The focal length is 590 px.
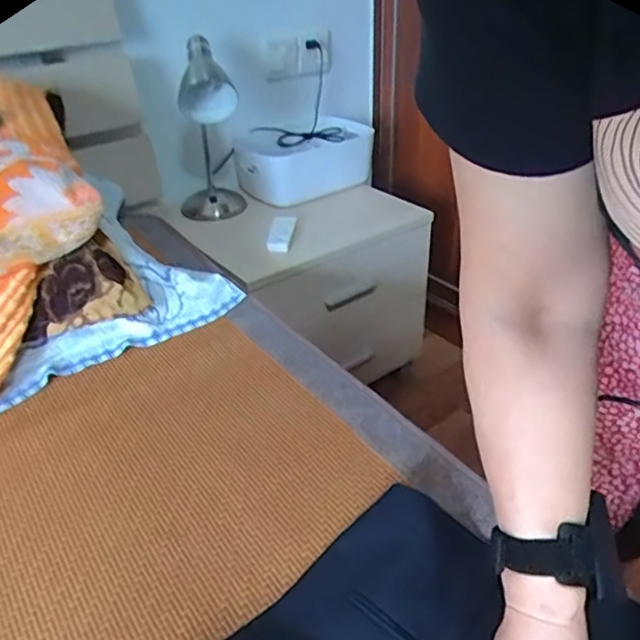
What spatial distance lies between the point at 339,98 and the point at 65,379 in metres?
0.961

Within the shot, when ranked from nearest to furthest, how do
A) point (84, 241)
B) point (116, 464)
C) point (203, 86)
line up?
point (116, 464)
point (84, 241)
point (203, 86)

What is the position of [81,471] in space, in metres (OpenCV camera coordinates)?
(-0.246, 0.156, 0.612)

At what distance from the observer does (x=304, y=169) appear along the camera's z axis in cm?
125.4

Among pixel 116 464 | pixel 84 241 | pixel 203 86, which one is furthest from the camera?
pixel 203 86

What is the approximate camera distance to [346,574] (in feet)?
1.568

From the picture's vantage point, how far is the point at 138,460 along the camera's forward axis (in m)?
0.620

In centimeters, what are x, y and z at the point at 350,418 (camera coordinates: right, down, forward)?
(3.3, 10.6, 63.9)

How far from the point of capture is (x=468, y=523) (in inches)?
20.60

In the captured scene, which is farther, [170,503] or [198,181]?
[198,181]

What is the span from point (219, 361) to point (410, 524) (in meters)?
0.342

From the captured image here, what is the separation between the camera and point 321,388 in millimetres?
679

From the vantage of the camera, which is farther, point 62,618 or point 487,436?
point 62,618

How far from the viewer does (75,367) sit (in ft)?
2.477

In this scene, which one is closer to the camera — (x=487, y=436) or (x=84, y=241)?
(x=487, y=436)

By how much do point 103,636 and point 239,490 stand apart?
165 millimetres

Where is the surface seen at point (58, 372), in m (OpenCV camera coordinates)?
(-0.326, 0.065, 0.738)

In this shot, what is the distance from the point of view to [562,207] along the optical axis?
30.2 centimetres

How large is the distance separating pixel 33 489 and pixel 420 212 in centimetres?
88.8

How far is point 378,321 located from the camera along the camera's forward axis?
123.2 cm

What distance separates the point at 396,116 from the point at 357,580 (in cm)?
121.0

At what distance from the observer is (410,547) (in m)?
0.489

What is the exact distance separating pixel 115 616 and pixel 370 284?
0.816 metres
